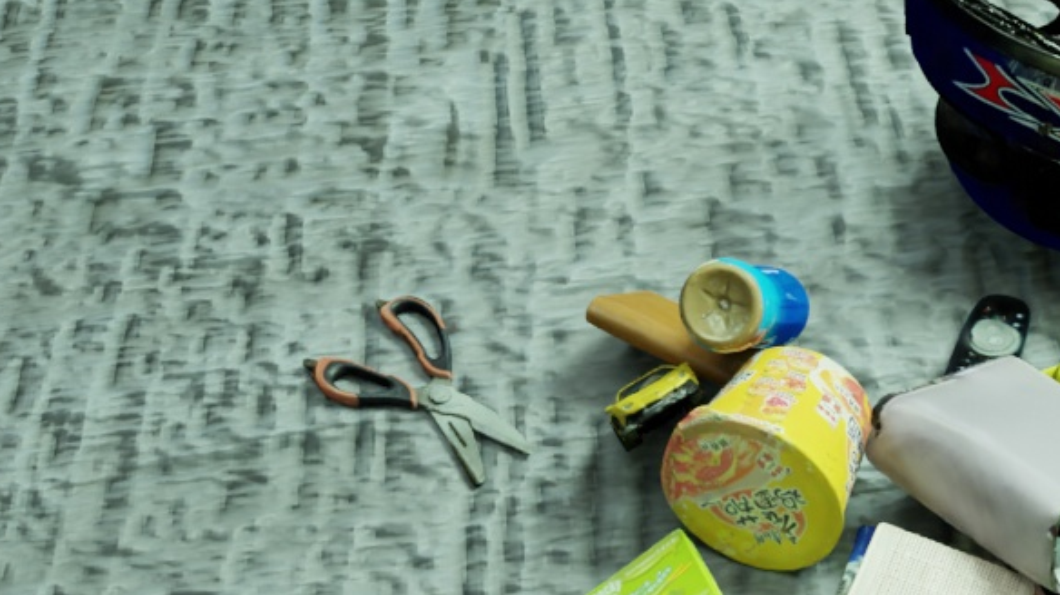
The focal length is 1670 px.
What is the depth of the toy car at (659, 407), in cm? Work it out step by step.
Opposite edges: (612, 429), (694, 370)
Physical size across the line of sight ≈ 7.4 cm
Size in pixels = sqrt((694 - 612)^2 + (429 - 370)^2) = 101 px
Depth = focal length * physical size / size in pixels = 1670 * 7.4 / 101 = 122.4 cm
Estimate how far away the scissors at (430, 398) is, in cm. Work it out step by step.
Opposite edges: (397, 296), (522, 454)
Physical size across the line of sight ≈ 16.0 cm
Size in pixels = sqrt((522 - 397)^2 + (454 - 296)^2) = 201 px
Depth = focal length * physical size / size in pixels = 1670 * 16.0 / 201 = 132.9 cm
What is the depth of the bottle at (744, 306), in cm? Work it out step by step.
Opposite edges: (679, 306), (810, 306)
Physical size across the line of sight ≈ 9.8 cm
Size in pixels = 810 - 679 = 131 px
Depth = focal length * physical size / size in pixels = 1670 * 9.8 / 131 = 124.9 cm
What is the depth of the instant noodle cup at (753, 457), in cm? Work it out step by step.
Opposite edges: (768, 347), (769, 570)
Physical size across the line of sight ≈ 15.9 cm
Size in pixels = sqrt((769 - 768)^2 + (570 - 347)^2) = 223 px
Depth = focal length * physical size / size in pixels = 1670 * 15.9 / 223 = 119.1 cm
